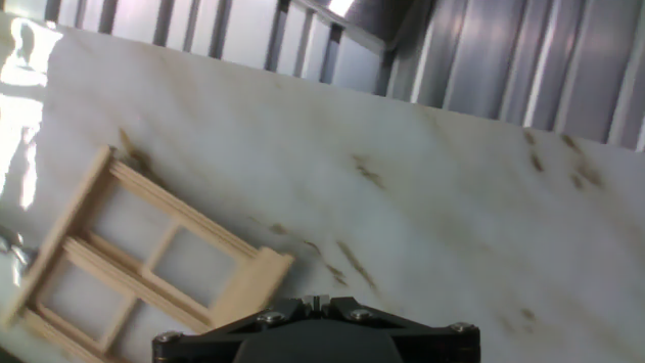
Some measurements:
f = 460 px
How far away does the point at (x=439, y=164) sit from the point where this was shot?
Looks like 32.4 centimetres.

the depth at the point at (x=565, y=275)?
I'd say 32.6 centimetres.

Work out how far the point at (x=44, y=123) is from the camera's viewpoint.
That's 33.1 centimetres.

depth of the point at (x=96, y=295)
It's roughly 33.2 centimetres from the lens.

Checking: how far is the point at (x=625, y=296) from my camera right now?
Estimated at 32.5 centimetres.

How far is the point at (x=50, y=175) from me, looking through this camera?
About 33.3 centimetres.

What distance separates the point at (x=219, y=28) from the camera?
The depth is 32.6 centimetres.

